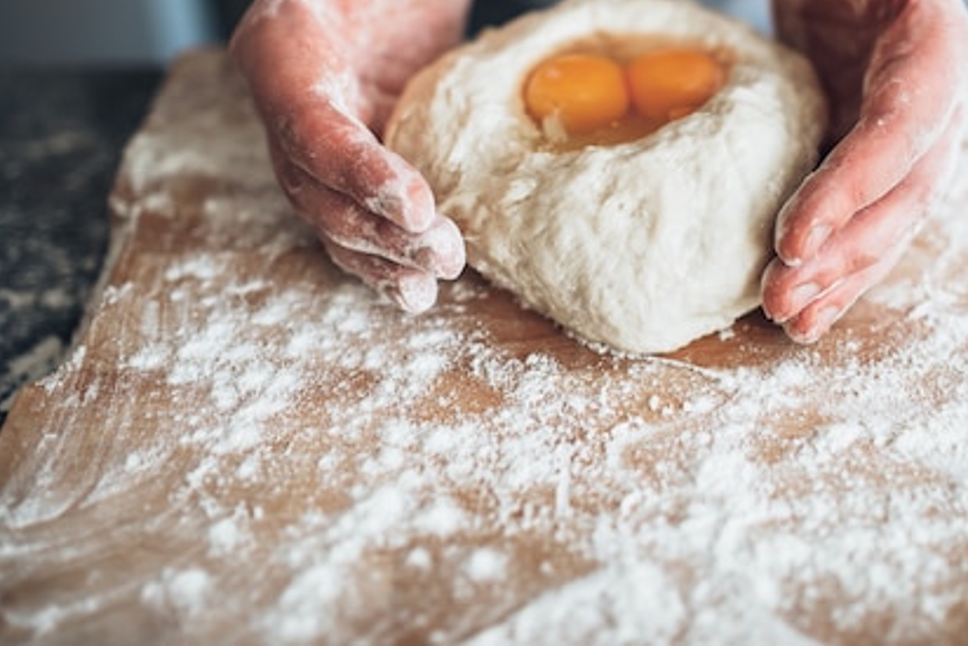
depth of the raw dough at <621, 198>:
0.63 meters
